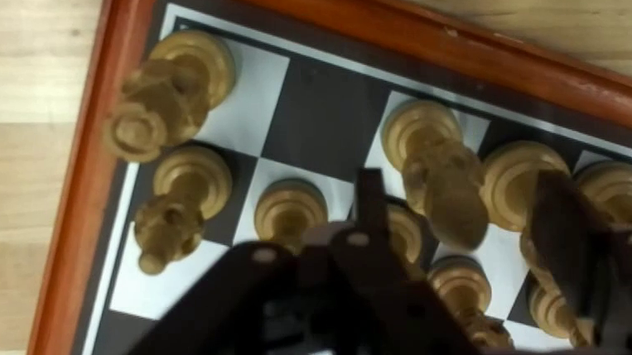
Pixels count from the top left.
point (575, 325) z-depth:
0.236 m.
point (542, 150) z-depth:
0.223 m.
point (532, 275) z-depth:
0.248 m.
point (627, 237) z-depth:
0.125 m.
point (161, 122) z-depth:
0.151 m.
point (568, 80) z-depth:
0.226 m.
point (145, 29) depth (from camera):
0.218 m.
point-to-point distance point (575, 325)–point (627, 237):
0.124 m.
